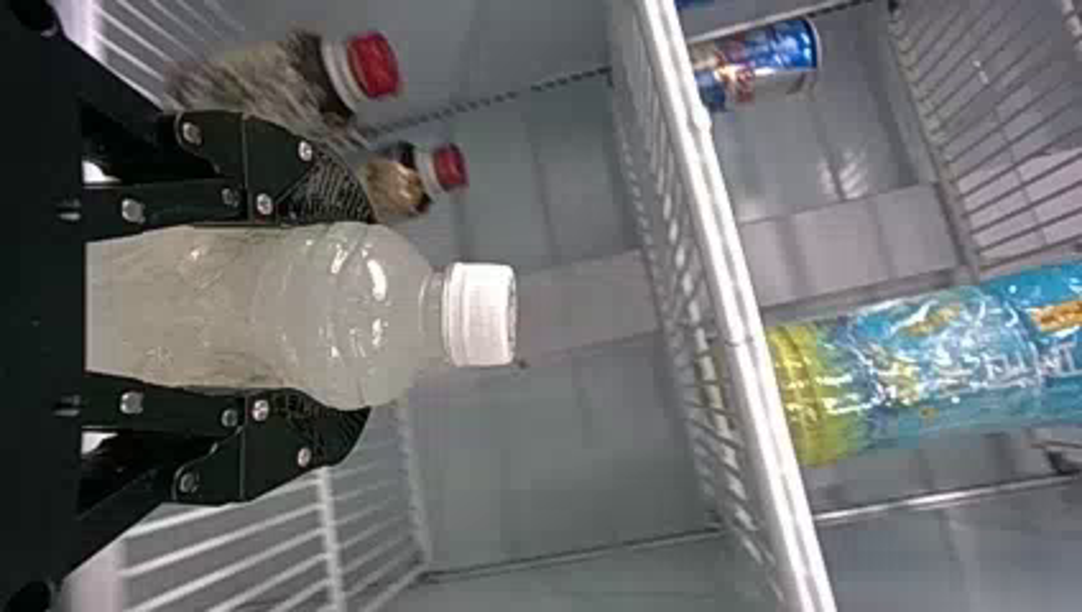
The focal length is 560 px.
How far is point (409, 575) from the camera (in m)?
0.49
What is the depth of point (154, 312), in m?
0.14
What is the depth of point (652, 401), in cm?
55.8
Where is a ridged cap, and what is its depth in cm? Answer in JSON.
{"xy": [481, 314], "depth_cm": 15.5}
